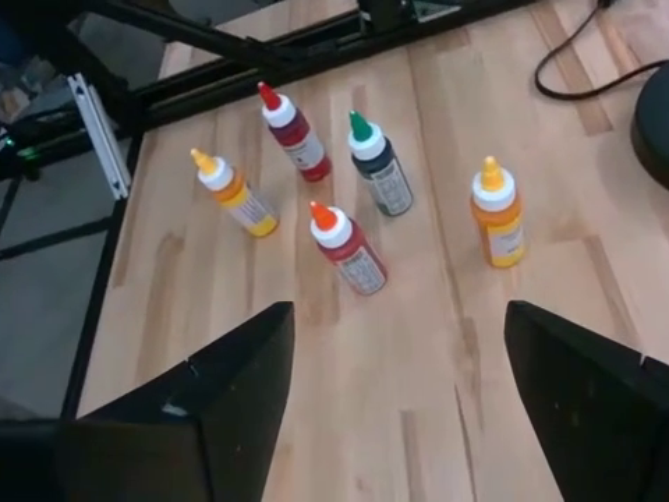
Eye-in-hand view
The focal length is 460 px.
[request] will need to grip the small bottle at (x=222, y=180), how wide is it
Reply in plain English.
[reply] My estimate is 0.032 m.
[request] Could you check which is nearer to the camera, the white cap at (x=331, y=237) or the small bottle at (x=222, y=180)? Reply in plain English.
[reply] It's the white cap.
